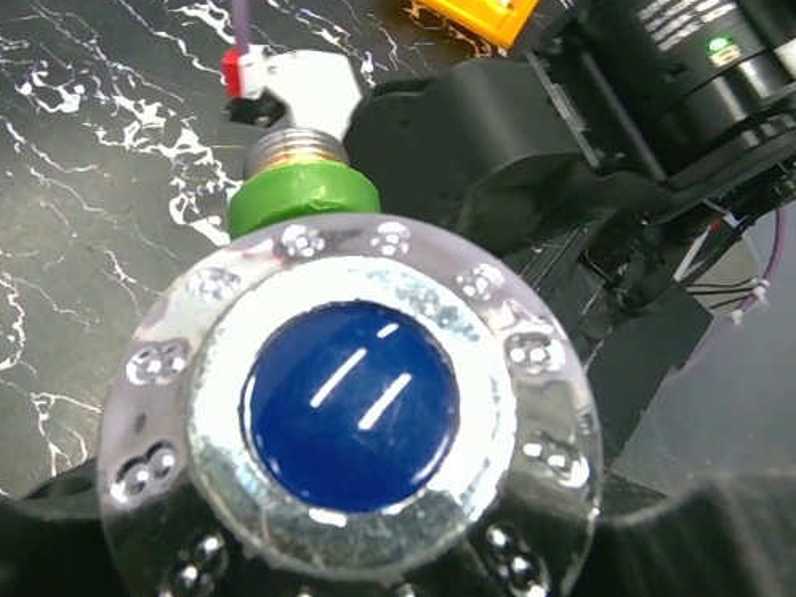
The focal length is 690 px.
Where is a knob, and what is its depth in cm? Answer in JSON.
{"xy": [346, 477], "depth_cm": 6.4}
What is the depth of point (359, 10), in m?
0.574
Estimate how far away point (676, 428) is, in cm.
50.7
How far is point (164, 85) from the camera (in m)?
0.495
